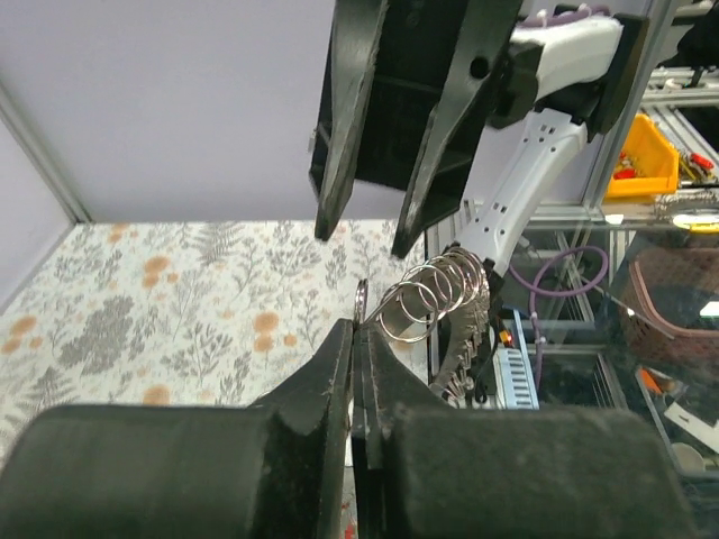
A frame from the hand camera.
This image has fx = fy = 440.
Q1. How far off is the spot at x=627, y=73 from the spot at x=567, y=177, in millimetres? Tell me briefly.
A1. The spot at x=627, y=73 lies at a distance from the spot at x=567, y=177 of about 338 mm.

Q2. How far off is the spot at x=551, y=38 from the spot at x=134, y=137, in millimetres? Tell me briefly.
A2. The spot at x=551, y=38 lies at a distance from the spot at x=134, y=137 of about 720 mm.

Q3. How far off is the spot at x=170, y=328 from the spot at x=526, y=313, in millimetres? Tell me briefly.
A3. The spot at x=170, y=328 lies at a distance from the spot at x=526, y=313 of about 538 mm.

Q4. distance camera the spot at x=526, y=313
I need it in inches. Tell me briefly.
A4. The z-distance from the camera to the spot at x=526, y=313 is 25.1 in.

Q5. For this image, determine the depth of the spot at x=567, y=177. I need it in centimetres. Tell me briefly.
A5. Relative to the camera, the spot at x=567, y=177 sits at a depth of 77.6 cm.

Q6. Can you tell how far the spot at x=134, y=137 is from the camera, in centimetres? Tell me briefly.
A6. The estimated depth of the spot at x=134, y=137 from the camera is 79.2 cm.

